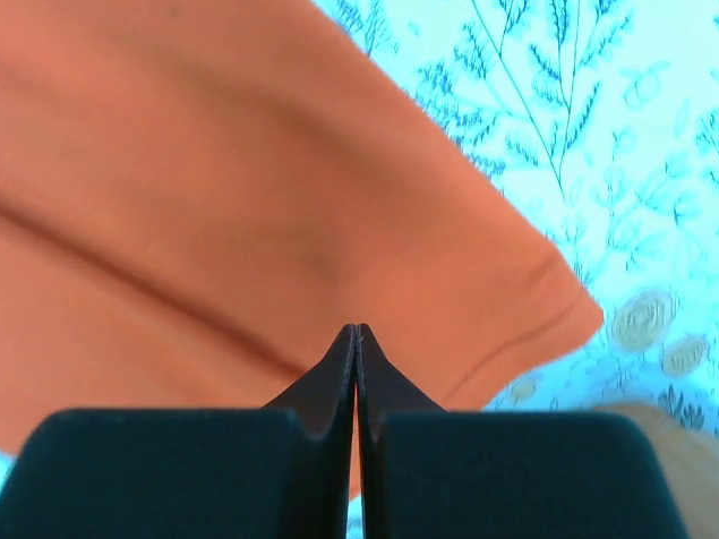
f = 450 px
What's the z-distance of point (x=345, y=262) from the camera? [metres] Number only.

0.176

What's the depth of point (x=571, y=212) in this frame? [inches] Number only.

7.2

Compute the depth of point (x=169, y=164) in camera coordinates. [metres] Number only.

0.151

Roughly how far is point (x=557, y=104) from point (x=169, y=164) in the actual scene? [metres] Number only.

0.141

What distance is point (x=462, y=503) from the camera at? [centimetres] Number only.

2.9

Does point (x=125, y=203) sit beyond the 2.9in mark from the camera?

Yep.

